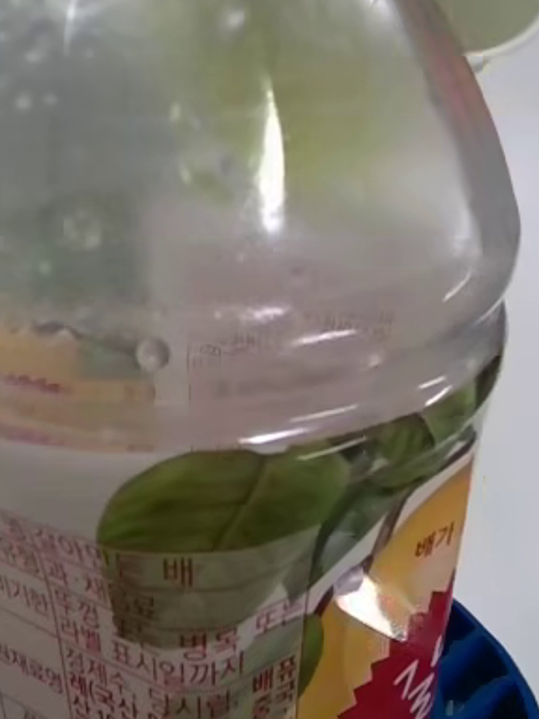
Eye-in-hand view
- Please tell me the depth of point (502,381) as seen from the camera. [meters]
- approx. 0.587 m
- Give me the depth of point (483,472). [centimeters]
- approx. 55.4 cm
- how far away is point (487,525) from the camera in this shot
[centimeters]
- approx. 54.1 cm
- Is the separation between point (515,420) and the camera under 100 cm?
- yes
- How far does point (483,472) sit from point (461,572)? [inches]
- approx. 3.0 in
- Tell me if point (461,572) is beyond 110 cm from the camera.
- no
